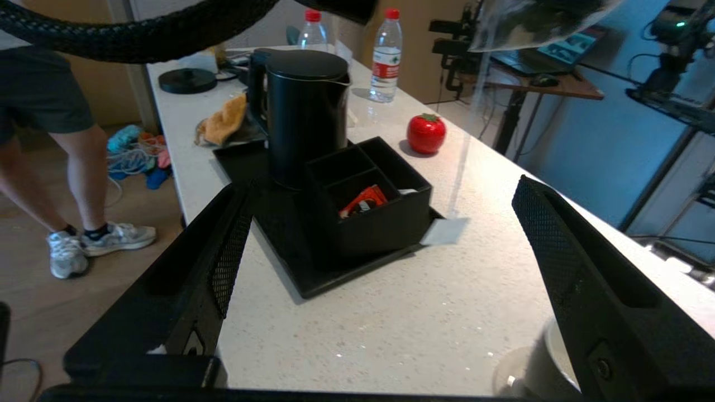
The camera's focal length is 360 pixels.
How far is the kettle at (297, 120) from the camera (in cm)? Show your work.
True size ≈ 21.6 cm
Edges: (295, 188), (300, 50)
Size in the image = √((300 - 295)² + (188 - 50)²) = 138 px
Distance from the camera = focal length × true size / size in the image = 360 × 21.6 / 138 = 56.3 cm
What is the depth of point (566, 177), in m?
1.669
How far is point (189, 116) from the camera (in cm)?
78.2
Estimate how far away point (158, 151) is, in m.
2.096
